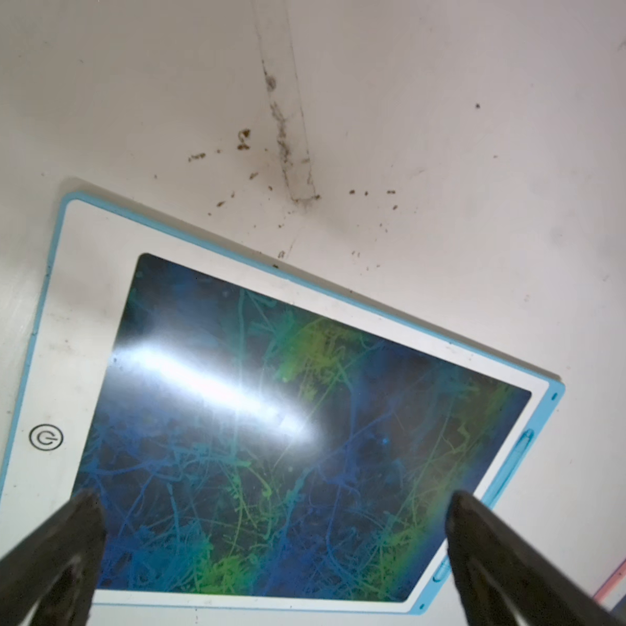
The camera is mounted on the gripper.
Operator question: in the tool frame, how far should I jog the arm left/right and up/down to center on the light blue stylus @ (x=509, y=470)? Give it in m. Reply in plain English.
To center the light blue stylus @ (x=509, y=470) on the tool axis, the gripper moves 0.155 m to the right and 0.104 m down.
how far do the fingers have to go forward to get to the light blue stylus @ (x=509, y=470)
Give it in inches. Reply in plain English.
Counting only the direction the gripper points, the light blue stylus @ (x=509, y=470) is ahead of the jaw tips by 3.9 in.
